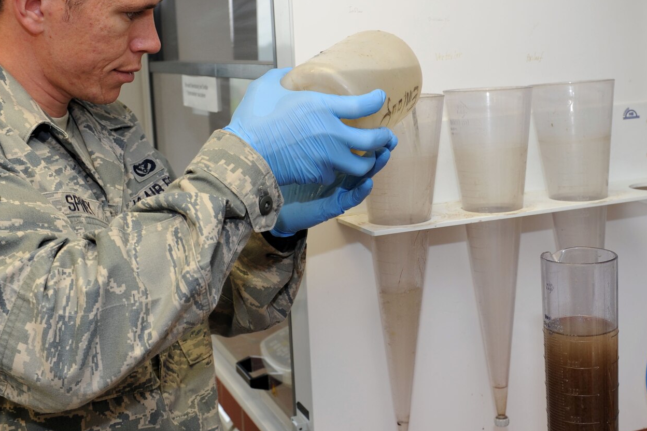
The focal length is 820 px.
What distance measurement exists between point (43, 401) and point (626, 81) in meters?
1.11

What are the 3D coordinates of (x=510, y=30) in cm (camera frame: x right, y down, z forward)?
(31, -31, 136)

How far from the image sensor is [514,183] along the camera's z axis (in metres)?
1.28

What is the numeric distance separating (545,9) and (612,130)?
0.82 feet

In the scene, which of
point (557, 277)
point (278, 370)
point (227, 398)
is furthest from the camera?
point (227, 398)

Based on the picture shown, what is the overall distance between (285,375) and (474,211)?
50 centimetres

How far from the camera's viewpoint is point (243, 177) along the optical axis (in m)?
0.86

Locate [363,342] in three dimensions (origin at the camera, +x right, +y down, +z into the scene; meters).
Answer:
(0.06, 0.20, 1.35)

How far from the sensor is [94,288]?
79cm

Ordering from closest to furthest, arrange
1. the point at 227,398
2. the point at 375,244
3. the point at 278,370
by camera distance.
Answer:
the point at 375,244 → the point at 278,370 → the point at 227,398

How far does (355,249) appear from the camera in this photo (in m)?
1.32

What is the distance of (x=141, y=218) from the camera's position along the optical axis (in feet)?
2.78

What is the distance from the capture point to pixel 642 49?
145cm

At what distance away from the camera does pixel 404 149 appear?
47.9 inches

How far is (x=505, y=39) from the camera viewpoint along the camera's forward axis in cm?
136

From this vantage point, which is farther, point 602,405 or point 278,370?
point 278,370

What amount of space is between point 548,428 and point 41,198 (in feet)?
2.22

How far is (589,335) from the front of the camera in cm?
99

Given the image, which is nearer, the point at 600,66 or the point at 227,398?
the point at 600,66

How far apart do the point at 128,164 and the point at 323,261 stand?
34 centimetres

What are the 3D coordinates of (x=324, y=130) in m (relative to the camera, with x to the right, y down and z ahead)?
(0.00, -0.09, 0.90)

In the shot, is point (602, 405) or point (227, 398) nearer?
point (602, 405)

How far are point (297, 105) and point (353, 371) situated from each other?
22.8 inches
